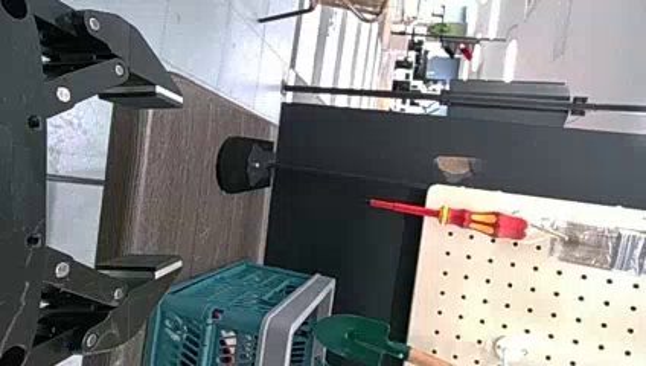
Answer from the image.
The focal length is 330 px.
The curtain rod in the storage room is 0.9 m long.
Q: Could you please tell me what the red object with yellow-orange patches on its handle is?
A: A screwdriver
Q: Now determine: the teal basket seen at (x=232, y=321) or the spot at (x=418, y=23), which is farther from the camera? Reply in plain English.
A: Out of the teal basket seen at (x=232, y=321) and the spot at (x=418, y=23), the one further from the camera is the spot at (x=418, y=23).
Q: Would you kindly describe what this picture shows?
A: A black gripper is near a wooden surface and a dark panel, with some tools, a pegboard and a plastic basket in view, and a bright room in the background.
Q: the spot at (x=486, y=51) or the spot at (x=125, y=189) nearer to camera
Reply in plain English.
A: Of the spot at (x=486, y=51) and the spot at (x=125, y=189), nearest the camera position is the spot at (x=125, y=189).
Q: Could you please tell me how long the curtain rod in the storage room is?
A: 0.9 m
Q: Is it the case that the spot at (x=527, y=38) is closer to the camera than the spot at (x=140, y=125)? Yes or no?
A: No.
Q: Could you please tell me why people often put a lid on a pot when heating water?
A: A lid keeps the heat in, so the water boils faster.
